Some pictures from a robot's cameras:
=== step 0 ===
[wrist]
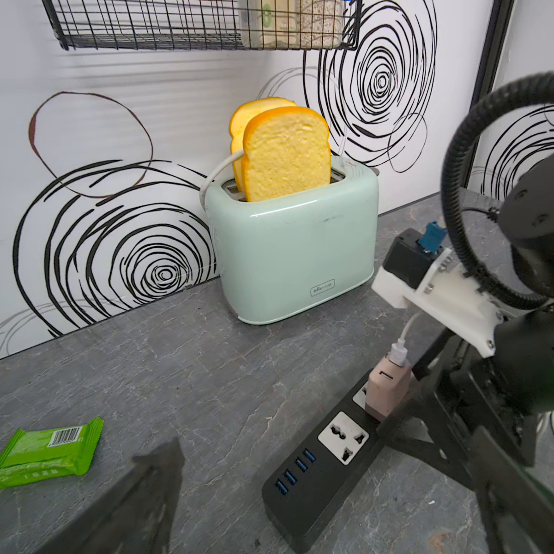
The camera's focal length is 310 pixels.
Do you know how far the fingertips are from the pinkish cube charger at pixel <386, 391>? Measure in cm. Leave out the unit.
17.6
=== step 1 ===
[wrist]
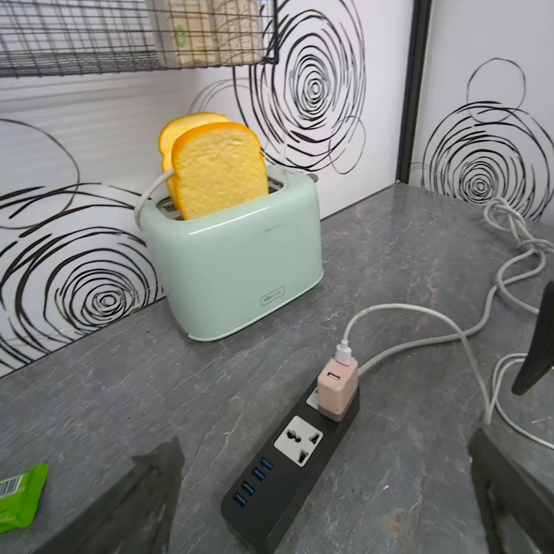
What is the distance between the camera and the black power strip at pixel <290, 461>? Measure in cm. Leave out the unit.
27.1
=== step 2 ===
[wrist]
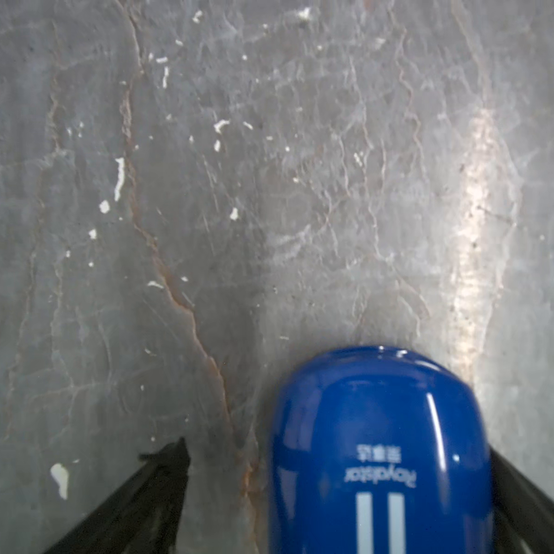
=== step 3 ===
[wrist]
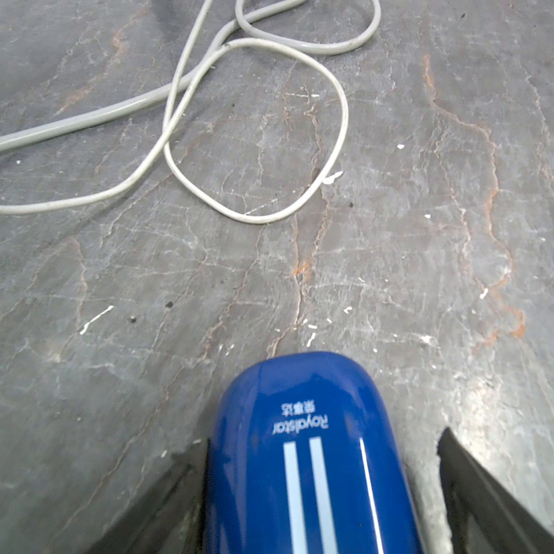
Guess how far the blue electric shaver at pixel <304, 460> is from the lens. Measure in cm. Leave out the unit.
7.6
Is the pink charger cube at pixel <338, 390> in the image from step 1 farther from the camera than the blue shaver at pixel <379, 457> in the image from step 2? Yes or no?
Yes
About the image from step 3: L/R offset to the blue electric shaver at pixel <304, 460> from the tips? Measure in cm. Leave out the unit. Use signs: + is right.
-0.5
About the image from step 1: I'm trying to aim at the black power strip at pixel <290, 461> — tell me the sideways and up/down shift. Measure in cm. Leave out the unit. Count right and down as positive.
[-2.9, 16.7]
